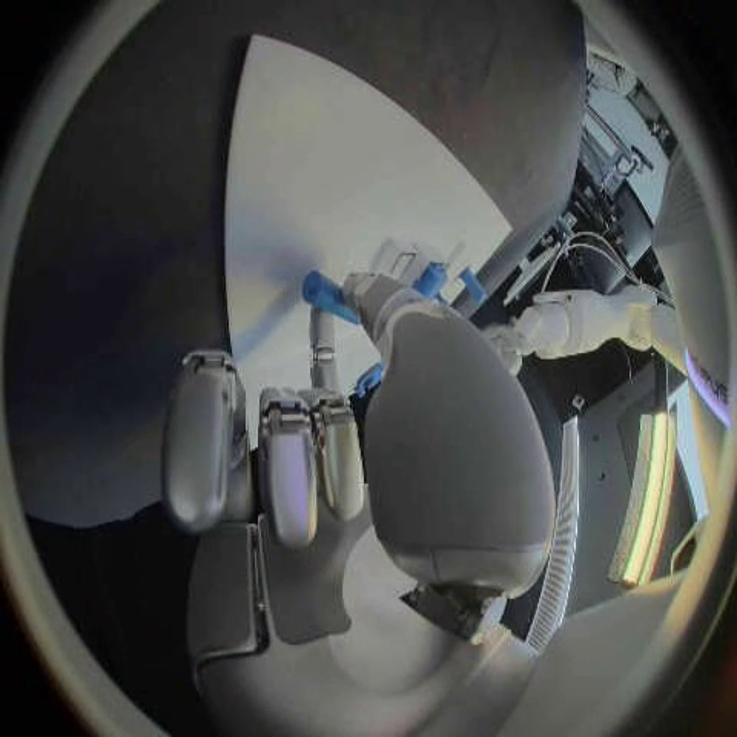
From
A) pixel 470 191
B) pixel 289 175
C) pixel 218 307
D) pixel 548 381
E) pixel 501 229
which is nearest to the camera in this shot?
pixel 289 175

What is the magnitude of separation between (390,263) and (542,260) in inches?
66.98

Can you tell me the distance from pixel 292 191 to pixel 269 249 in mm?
27

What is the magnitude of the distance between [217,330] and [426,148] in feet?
0.501

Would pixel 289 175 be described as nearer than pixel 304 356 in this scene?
Yes

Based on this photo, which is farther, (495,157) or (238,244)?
(495,157)

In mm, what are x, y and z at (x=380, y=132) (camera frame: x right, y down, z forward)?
(8, -88, 74)

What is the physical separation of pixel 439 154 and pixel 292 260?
0.105m

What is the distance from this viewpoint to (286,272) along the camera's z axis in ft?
0.364

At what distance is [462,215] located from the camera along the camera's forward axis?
16.8 cm

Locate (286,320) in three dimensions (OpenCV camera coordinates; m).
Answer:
(-0.055, -0.027, 0.142)

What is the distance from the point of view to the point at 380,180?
97mm

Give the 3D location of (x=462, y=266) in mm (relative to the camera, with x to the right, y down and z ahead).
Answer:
(141, -114, 264)

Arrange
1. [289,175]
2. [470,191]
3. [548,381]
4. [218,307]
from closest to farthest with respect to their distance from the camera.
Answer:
[289,175]
[218,307]
[470,191]
[548,381]

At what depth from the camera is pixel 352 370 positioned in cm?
32.9

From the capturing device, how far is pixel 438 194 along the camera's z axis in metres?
0.128

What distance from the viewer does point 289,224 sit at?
3.51 inches

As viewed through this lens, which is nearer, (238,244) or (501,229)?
(238,244)

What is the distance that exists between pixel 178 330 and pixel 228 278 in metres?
0.040

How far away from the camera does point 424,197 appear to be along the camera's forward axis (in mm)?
124

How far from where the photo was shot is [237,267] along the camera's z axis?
0.088 metres

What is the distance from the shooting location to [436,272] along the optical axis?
16.6 centimetres

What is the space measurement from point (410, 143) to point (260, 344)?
14.2cm
